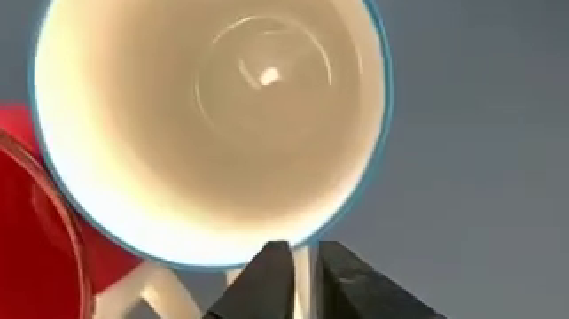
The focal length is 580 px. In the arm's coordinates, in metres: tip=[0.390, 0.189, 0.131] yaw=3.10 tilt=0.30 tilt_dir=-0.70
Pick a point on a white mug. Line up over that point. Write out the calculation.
White mug: pixel (265, 123)
Where the gripper would land: (366, 166)
Offset right in the image ≈ -0.035 m
Offset up in the image ≈ 0.020 m
Image right, in the arm's axes = (cos(yaw), sin(yaw)) = (cos(3.10), sin(3.10)) = (-0.999, 0.042)
Image up, in the arm's axes = (-sin(yaw), cos(yaw)) = (-0.042, -0.999)
Move = offset right * image right + offset up * image up = -0.035 * (-0.999, 0.042) + 0.020 * (-0.042, -0.999) = (0.034, -0.021) m
Goal = tip + move = (0.390, 0.189) + (0.034, -0.021) = (0.424, 0.168) m
Length of the move = sqrt(0.034^2 + (-0.021)^2) = 0.040 m
Already lined up (within 0.02 m)? 0.040 >= 0.02, so no
